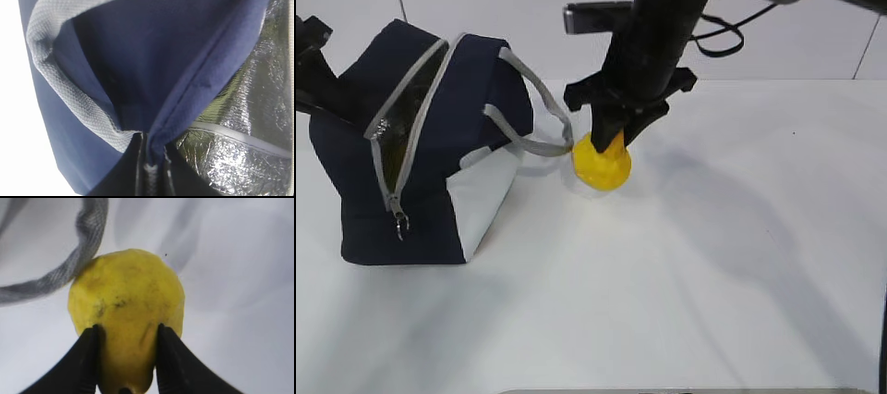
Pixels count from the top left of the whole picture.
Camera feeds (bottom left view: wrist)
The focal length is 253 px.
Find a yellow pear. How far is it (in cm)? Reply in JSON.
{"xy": [127, 301], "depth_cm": 11.1}
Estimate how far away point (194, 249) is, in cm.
21.6
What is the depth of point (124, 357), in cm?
10.3
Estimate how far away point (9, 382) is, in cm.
26.3
